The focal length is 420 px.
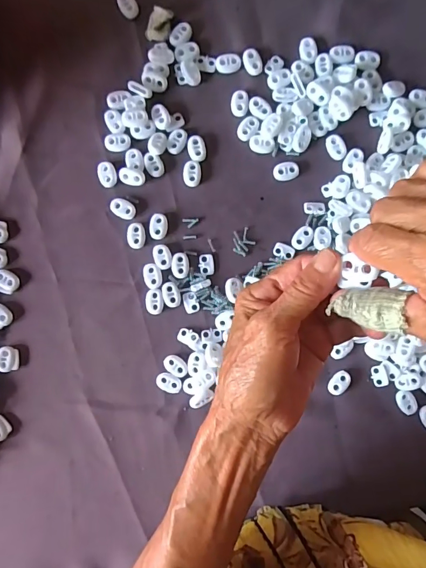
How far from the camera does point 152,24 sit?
39.3cm

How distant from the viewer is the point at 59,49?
40.1 centimetres

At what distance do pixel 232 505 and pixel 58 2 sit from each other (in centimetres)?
44.1

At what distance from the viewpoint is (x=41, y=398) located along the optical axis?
1.229 ft

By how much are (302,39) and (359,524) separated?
411 millimetres

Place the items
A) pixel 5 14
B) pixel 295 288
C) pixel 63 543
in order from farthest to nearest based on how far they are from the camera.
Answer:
pixel 5 14 → pixel 63 543 → pixel 295 288

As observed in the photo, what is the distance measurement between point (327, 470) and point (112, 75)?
15.84 inches

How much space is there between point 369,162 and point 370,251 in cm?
20.9

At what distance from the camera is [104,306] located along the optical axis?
14.84 inches

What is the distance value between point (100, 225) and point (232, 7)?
0.753 ft

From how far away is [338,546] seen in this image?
0.298 metres

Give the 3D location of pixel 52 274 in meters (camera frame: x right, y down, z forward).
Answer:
(-0.143, -0.007, 0.384)

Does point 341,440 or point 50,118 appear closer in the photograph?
point 341,440

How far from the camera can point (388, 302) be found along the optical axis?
0.668 ft

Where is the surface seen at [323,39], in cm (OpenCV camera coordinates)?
(9.9, -21.7, 38.8)

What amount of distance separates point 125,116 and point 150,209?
8.3 centimetres

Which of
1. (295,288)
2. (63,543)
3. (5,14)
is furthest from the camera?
(5,14)

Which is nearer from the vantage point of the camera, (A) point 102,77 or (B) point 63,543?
(B) point 63,543

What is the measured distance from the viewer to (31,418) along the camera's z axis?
1.223 ft

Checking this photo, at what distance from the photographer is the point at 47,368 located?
14.83 inches

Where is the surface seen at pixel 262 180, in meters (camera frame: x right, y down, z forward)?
(0.045, -0.092, 0.383)

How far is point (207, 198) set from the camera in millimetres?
384
